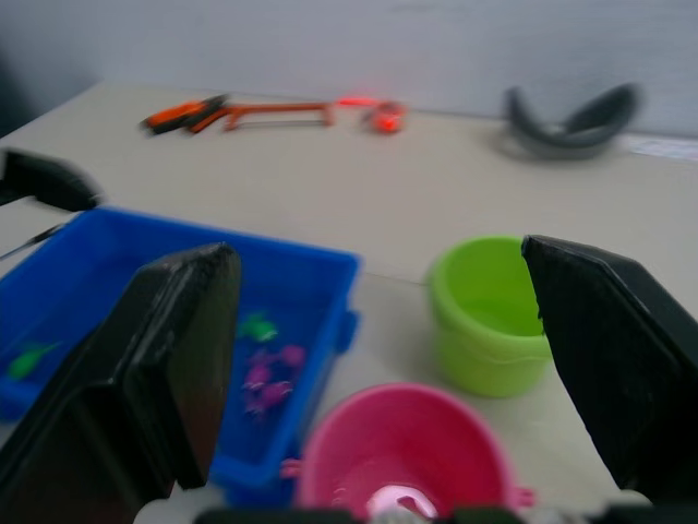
1. distance the surface at 137,322 and the surface at 665,499
Answer in cm.
8 cm
2. How far off is the surface at 49,245 from the surface at 563,134 (cm)?
60 cm
3. Estimate the distance from the camera to the surface at 563,134. Answer in cm.
57 cm
4. For this image, determine the depth of the surface at 137,322. Answer in cm.
6 cm
5. Find the distance between the surface at 665,499 and the camera. Answer in cm.
6 cm
6. please estimate depth for the surface at 149,114
Answer in cm.
76 cm
